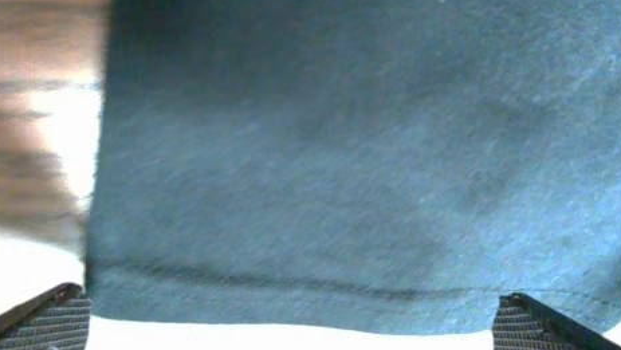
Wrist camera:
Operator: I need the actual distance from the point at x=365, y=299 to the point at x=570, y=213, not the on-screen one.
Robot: 2.4 inches
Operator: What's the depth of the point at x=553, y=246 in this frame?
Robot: 5.1 inches
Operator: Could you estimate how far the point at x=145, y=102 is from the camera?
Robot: 3.2 inches
